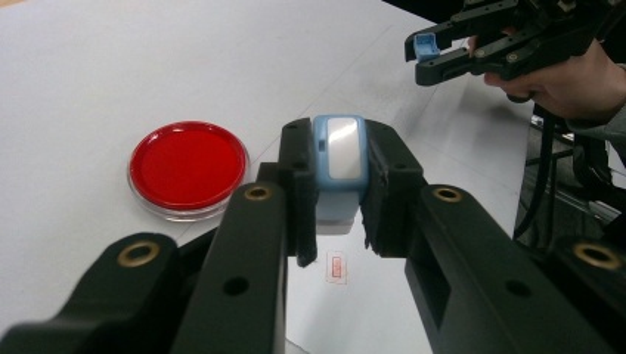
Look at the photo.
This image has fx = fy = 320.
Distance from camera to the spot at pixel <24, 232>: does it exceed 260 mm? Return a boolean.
False
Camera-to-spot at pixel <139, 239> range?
64 mm
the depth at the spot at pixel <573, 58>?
246 mm
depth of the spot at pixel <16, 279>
169 mm
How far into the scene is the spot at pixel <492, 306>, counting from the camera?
49 mm
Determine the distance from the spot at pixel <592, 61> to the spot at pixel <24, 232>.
411 mm
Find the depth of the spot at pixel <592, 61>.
249 mm
